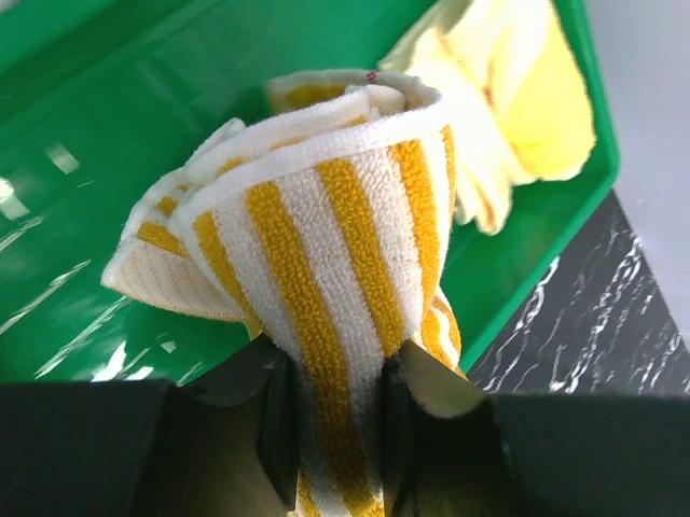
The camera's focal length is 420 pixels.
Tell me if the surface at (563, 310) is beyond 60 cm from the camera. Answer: nope
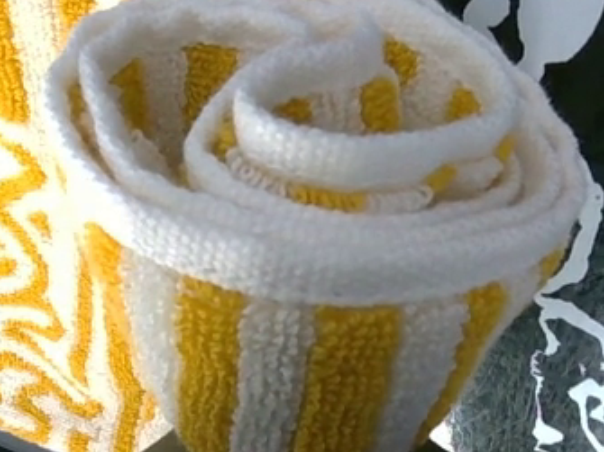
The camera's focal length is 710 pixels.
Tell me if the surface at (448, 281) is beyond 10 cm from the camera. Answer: nope
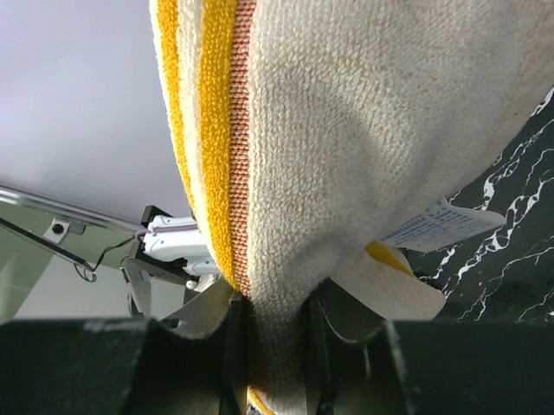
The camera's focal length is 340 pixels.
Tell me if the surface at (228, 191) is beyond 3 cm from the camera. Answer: yep
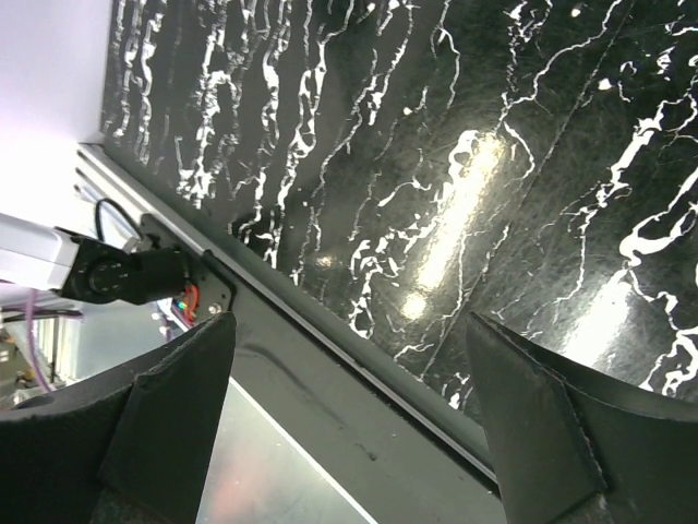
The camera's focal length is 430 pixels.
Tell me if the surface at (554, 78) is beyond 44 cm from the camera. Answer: nope
